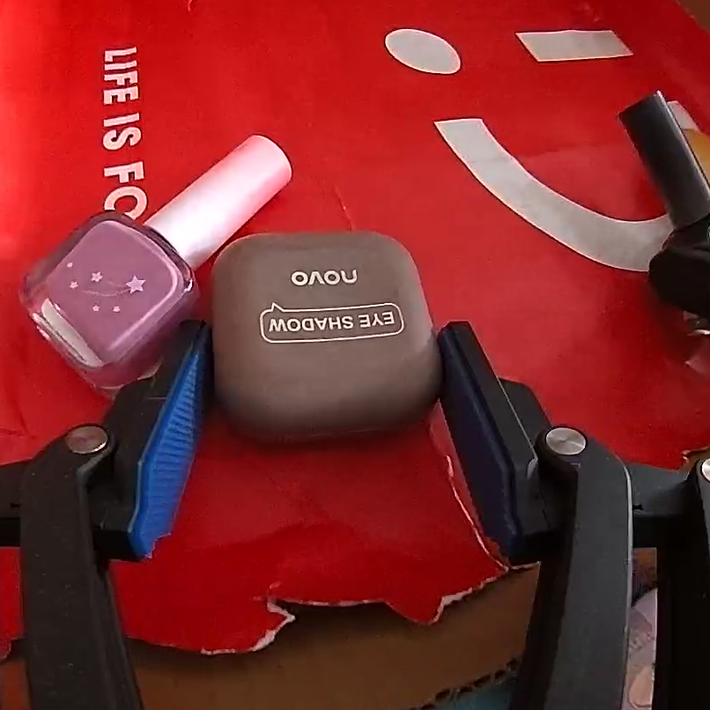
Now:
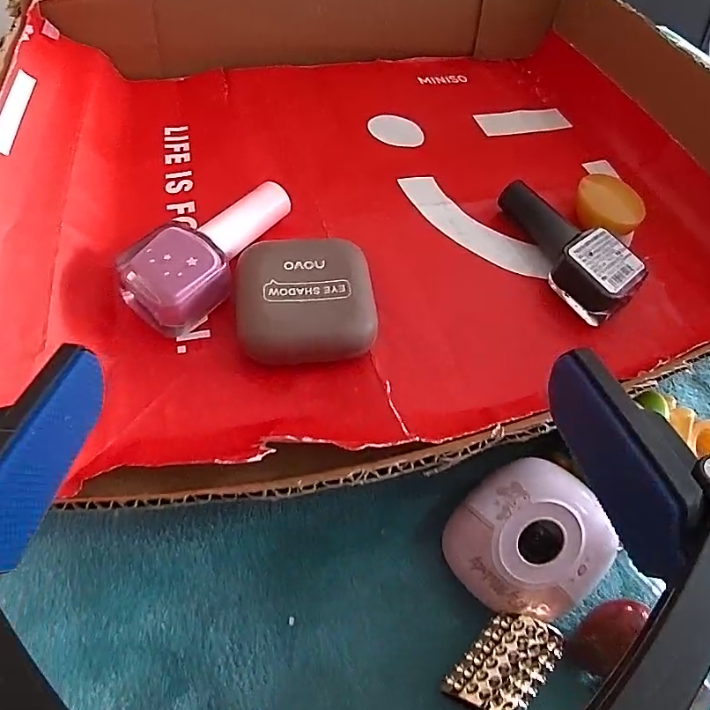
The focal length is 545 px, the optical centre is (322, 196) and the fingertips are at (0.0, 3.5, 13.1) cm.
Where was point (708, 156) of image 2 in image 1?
out of view
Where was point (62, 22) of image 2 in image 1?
out of view
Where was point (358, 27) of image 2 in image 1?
out of view
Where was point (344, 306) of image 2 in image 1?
[393, 347]
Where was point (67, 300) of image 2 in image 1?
out of view
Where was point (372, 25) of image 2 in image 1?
out of view
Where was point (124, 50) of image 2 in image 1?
out of view
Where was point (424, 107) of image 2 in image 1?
[453, 21]
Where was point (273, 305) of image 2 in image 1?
[278, 349]
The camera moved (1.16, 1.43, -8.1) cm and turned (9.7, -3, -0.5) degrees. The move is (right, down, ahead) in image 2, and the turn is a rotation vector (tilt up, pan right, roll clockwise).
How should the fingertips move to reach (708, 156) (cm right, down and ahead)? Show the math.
Match in image 1: out of view, so can't triangulate
Estimated depth ≈ 24.6 cm
Right of the camera ≈ 21.4 cm
Down from the camera ≈ -2.2 cm
Offset = (right, down, depth) − fingertips = (21.4, -2.2, 24.6) − (0.0, 3.5, 13.1) = (21.4, -5.7, 11.5) cm
Would the fingertips close on that exact spot? no
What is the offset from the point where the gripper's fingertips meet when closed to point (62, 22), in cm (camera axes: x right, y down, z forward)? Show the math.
Match in image 1: out of view, so can't triangulate
Estimated depth ≈ 28.3 cm
Right of the camera ≈ -15.3 cm
Down from the camera ≈ -10.3 cm
Offset = (right, down, depth) − fingertips = (-15.3, -10.3, 28.3) − (0.0, 3.5, 13.1) = (-15.3, -13.8, 15.2) cm
Would the fingertips close on that exact spot? no
